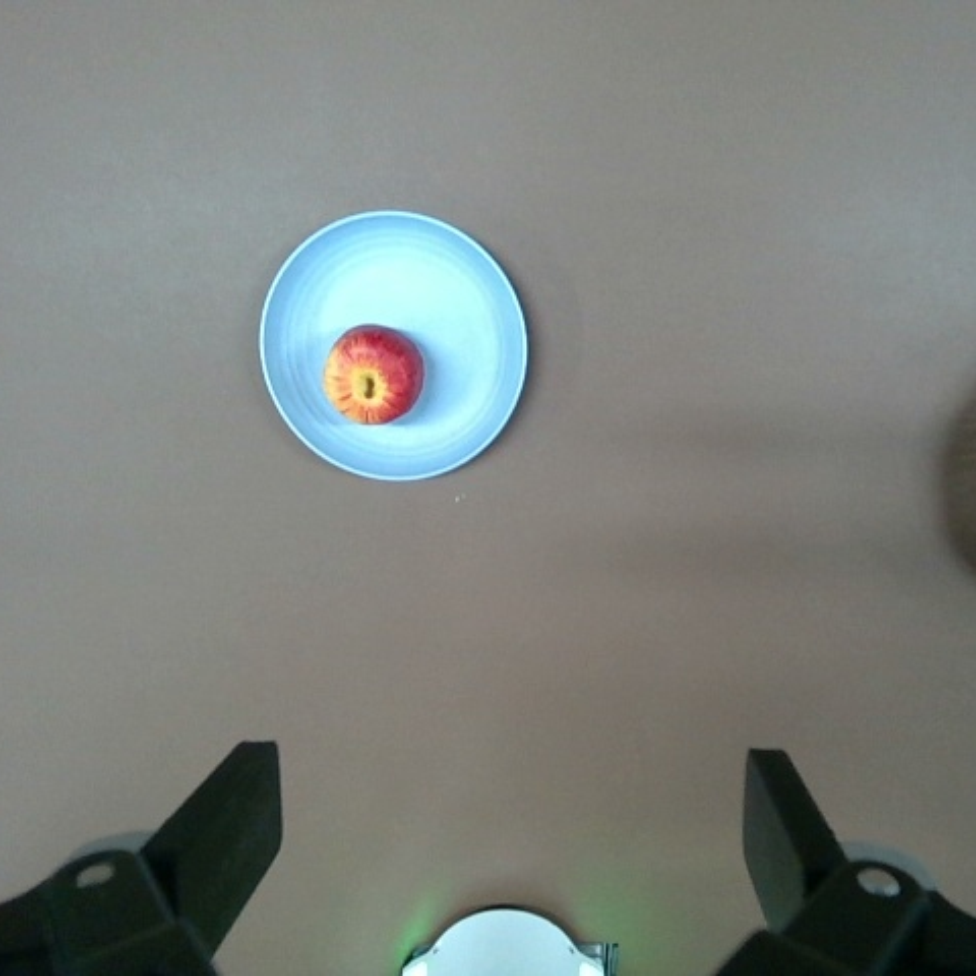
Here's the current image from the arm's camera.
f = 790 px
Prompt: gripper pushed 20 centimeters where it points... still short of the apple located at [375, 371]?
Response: yes

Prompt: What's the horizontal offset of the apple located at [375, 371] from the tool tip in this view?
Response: Something like 121 millimeters left.

